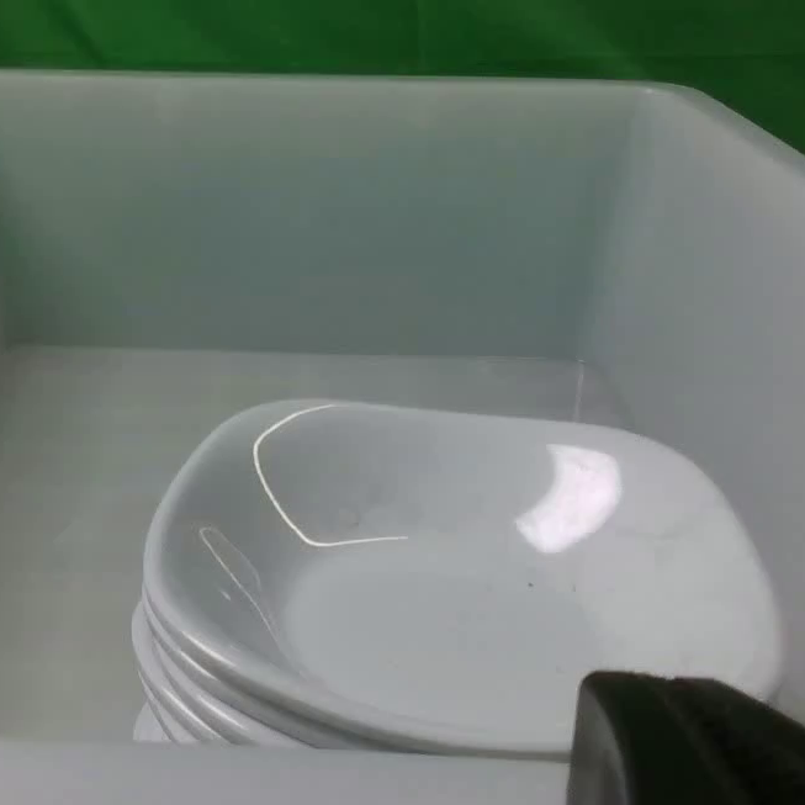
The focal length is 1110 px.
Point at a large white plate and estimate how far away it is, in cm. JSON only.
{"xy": [413, 562], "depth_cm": 27.1}
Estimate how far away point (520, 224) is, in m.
0.60
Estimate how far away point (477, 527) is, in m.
0.28
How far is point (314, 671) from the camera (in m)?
0.24
